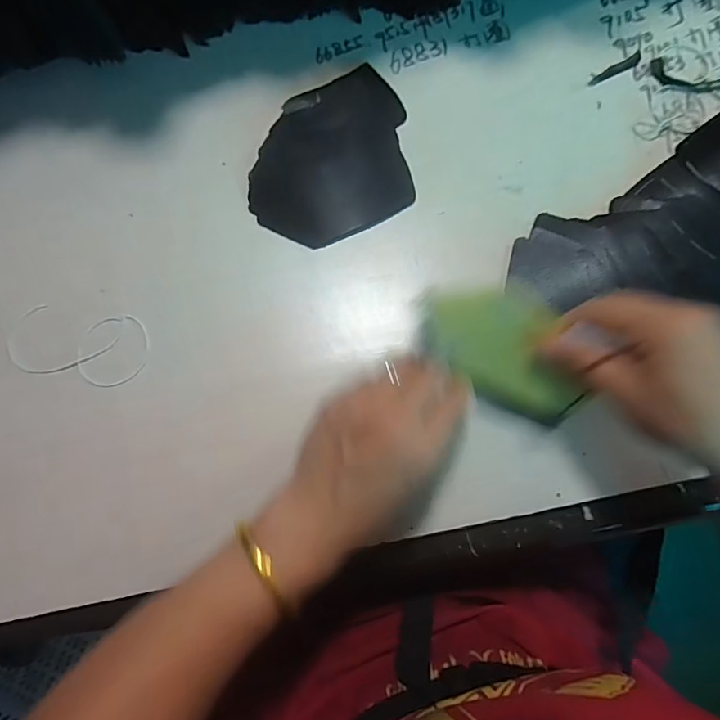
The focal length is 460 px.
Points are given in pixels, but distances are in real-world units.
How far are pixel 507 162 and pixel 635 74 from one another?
152 millimetres

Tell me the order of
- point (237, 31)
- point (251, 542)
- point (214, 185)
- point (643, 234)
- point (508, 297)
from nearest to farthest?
point (251, 542), point (508, 297), point (643, 234), point (214, 185), point (237, 31)

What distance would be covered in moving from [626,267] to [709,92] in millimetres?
210

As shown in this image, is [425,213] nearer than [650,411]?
No

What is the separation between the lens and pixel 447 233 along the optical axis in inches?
15.06

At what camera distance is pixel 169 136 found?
0.409 m

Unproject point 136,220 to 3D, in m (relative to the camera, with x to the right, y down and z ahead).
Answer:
(-0.190, -0.119, 0.387)

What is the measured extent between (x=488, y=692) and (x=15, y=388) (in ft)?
1.285

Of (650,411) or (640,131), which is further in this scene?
(640,131)

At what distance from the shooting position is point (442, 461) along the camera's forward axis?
339 millimetres

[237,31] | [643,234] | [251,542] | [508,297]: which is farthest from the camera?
[237,31]

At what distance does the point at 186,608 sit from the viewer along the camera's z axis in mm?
245

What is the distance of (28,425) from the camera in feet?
1.107

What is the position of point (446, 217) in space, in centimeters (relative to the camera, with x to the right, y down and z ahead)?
(7.2, -12.0, 38.7)

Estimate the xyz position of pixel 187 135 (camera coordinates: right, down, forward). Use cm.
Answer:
(-15.4, -20.1, 40.9)

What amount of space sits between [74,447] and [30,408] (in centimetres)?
4.5

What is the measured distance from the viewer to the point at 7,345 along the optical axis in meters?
0.357

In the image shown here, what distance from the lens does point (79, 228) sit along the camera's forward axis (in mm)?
384

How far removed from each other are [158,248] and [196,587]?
266 mm

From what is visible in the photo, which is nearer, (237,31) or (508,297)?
(508,297)

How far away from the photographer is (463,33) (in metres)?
0.437

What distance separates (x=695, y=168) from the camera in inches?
14.66

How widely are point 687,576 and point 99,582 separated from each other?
513mm
